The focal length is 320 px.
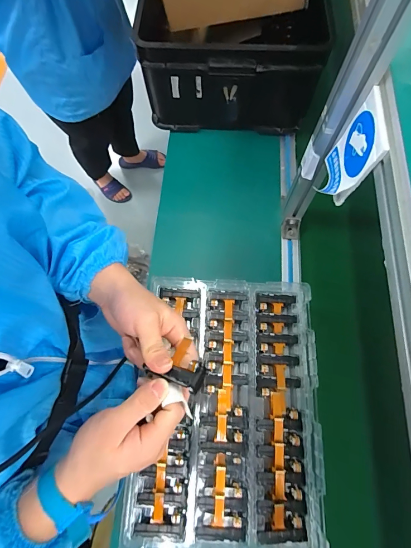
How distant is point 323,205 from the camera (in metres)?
0.790

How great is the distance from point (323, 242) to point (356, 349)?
0.884ft

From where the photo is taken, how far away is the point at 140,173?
1796 millimetres

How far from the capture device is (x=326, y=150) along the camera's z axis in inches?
20.21

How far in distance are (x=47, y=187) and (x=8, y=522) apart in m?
0.351

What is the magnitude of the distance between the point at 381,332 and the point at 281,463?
1.423ft

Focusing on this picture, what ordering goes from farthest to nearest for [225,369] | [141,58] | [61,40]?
1. [61,40]
2. [141,58]
3. [225,369]

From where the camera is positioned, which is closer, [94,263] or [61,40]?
[94,263]

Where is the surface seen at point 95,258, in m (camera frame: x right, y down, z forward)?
(-0.132, -0.021, 0.386)

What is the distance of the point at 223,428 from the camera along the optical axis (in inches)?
19.64

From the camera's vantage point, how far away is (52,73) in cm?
86.6

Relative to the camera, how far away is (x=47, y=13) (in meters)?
0.711

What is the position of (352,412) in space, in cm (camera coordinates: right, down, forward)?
(34.1, 31.4, 76.6)

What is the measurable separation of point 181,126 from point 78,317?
64.2 cm

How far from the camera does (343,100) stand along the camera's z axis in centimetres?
42.1

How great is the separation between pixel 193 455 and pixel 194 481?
37 mm

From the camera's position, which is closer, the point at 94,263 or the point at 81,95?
the point at 94,263

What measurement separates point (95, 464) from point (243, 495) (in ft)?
0.818

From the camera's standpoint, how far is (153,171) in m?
1.806

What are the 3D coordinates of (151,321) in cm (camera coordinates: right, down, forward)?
(-5.8, 4.9, 35.3)

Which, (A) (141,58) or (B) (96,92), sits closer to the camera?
(A) (141,58)

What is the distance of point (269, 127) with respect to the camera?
2.773ft

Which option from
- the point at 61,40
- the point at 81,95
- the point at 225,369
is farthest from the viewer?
the point at 81,95
